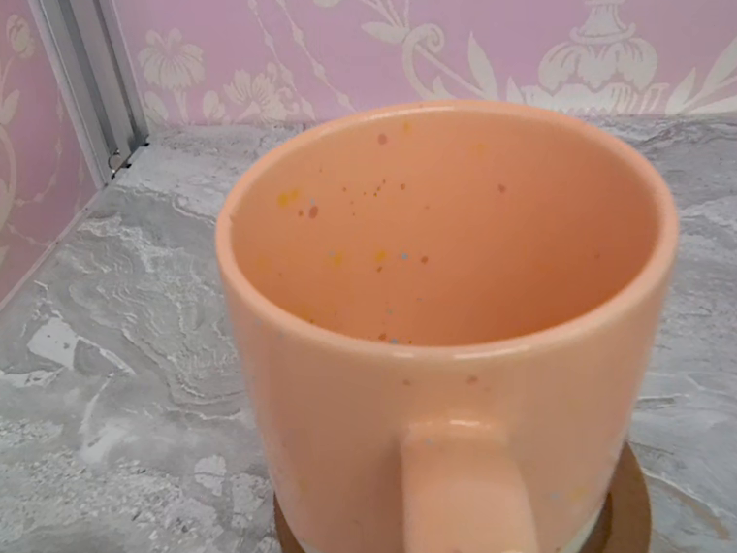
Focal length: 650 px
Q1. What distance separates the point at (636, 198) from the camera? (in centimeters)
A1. Roughly 13.9cm from the viewpoint.

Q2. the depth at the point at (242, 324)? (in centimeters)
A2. Close to 12.1cm.

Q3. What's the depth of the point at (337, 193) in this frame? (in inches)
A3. Close to 6.7in.

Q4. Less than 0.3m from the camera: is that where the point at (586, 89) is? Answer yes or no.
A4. No

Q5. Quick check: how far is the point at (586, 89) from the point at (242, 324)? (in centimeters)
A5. Looks like 36.4cm.

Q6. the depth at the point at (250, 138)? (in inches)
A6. 16.6in or so.

